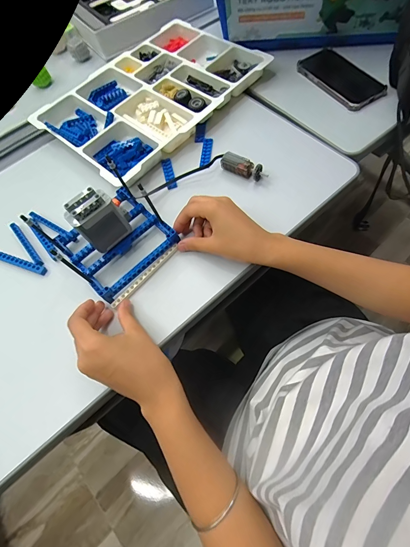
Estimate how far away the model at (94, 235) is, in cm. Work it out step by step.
Edges: (19, 216), (179, 239)
Actual size ≈ 20.9 cm
Size in the image = √((179 - 19)² + (239 - 216)²) = 162 px
Focal length ≈ 300 px
Distance from the camera = focal length × actual size / size in the image = 300 × 20.9 / 162 = 38.7 cm
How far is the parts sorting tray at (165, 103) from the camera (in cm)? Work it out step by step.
Edges: (104, 178), (260, 50)
Actual size ≈ 36.9 cm
Size in the image = √((260 - 104)² + (178 - 50)²) = 202 px
Distance from the camera = focal length × actual size / size in the image = 300 × 36.9 / 202 = 54.8 cm
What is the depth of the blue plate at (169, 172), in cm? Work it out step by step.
Edges: (165, 159), (172, 188)
Actual size ≈ 5.0 cm
Size in the image = √((172 - 165)² + (188 - 159)²) = 30 px
Distance from the camera = focal length × actual size / size in the image = 300 × 5.0 / 30 = 50.0 cm
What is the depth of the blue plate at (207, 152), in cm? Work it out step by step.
Edges: (208, 138), (204, 165)
Actual size ≈ 4.6 cm
Size in the image = √((208 - 204)² + (165 - 138)²) = 27 px
Distance from the camera = focal length × actual size / size in the image = 300 × 4.6 / 27 = 51.1 cm
